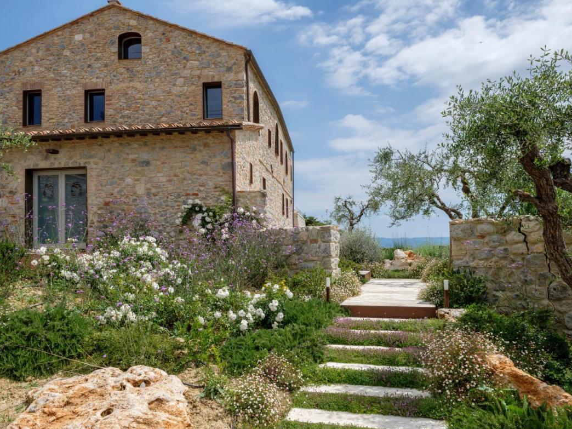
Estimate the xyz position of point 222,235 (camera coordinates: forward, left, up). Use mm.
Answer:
(10169, 1439, -485)

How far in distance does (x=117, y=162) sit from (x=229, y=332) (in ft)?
25.6

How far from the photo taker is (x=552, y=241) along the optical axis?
5873 mm

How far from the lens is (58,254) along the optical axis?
7.42 metres

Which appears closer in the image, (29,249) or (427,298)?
(427,298)

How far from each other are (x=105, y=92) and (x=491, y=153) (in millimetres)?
12880

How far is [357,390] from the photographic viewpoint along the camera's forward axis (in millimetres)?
4769

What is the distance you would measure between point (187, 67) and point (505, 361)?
1298 cm

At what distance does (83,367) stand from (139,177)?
7.65 metres

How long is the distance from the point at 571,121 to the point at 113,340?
19.0 feet

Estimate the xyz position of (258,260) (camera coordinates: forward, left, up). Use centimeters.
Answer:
(955, 59, -98)

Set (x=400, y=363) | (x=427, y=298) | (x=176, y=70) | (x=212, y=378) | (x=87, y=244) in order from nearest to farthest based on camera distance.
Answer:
(x=212, y=378), (x=400, y=363), (x=427, y=298), (x=87, y=244), (x=176, y=70)

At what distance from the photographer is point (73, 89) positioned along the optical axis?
1482cm

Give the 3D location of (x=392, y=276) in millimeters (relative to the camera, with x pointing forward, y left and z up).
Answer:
(14414, -3360, -1977)

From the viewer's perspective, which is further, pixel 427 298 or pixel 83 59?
pixel 83 59

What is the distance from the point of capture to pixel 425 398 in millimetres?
4493

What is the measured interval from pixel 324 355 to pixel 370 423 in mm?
1498

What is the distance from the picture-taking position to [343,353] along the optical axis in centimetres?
574

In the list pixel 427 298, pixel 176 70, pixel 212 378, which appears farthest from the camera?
pixel 176 70

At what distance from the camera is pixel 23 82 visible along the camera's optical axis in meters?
14.9

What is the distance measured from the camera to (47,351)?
5.05m

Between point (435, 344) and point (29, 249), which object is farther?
point (29, 249)

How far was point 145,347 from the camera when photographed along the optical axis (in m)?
5.00
